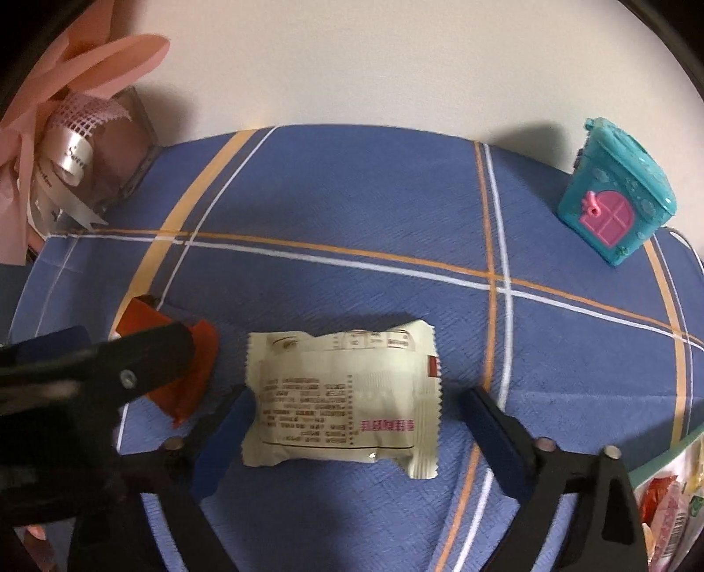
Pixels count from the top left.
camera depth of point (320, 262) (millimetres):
143
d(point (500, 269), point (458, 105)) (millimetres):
157
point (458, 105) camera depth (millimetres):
172
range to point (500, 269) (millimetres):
137
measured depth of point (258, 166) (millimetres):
188
